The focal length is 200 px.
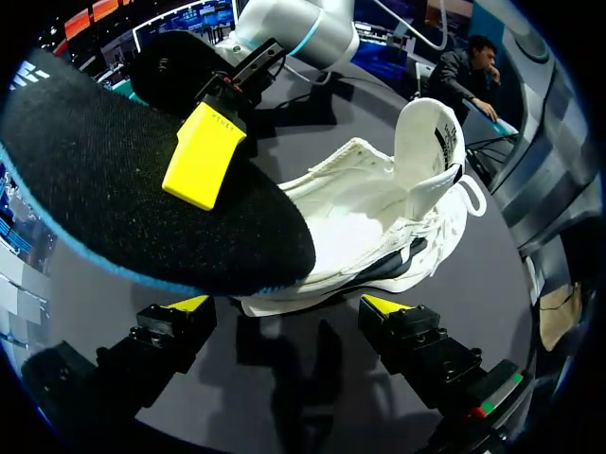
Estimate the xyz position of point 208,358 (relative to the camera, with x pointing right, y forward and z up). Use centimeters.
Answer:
(-8.8, 15.3, -13.2)

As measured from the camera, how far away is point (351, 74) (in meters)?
0.495

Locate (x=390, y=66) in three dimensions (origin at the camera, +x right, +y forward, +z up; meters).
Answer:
(1.080, 1.567, 1.847)

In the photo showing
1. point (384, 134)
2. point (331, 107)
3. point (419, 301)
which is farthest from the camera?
point (331, 107)

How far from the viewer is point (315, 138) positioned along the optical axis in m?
0.304

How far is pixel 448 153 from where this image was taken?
3.06 inches

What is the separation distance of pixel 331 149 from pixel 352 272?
0.231 m

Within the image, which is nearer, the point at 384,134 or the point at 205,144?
the point at 205,144

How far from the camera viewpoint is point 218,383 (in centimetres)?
14.0

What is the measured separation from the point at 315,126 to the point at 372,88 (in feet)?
0.994

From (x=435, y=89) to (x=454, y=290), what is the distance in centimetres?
155.0

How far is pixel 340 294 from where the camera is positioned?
0.618ft

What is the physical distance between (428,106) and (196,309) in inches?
6.06

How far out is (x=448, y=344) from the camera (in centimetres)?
5.0

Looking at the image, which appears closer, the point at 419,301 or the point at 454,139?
the point at 454,139

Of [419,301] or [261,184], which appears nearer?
[261,184]

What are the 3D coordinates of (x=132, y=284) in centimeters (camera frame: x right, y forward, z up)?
(-21.1, 18.4, -7.4)

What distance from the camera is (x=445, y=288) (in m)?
0.184

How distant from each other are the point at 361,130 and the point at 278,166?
17.4cm

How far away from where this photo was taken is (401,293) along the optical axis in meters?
0.186

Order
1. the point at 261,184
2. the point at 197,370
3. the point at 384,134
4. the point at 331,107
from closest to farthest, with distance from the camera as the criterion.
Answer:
the point at 261,184
the point at 197,370
the point at 384,134
the point at 331,107

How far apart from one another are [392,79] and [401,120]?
98.66 inches

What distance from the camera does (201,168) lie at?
0.064m
